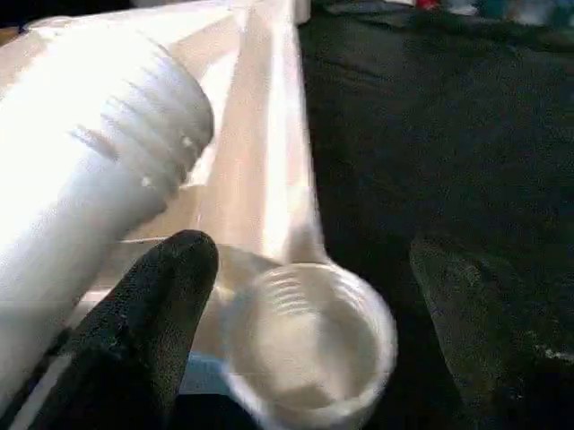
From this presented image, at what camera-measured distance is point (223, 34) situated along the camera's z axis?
35.5cm

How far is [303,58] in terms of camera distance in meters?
0.365

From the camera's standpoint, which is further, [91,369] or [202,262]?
[202,262]

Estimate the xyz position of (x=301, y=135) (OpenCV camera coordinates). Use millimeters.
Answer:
(8, -47, 200)

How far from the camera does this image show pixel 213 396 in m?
0.127

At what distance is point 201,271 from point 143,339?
0.026 meters

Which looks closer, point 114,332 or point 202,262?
point 114,332

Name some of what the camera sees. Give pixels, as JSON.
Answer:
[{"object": "socket", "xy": [310, 345]}]

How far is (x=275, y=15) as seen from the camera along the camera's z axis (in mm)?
355

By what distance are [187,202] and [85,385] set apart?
129 mm

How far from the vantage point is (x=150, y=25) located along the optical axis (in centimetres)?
39.5

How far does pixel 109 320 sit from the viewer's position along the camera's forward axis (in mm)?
62

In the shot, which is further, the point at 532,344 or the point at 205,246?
the point at 205,246

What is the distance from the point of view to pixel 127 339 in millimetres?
59

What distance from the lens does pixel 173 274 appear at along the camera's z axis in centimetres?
7.5

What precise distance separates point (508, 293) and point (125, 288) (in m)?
0.077

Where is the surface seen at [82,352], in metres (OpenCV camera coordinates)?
(-0.033, 0.021, 0.055)
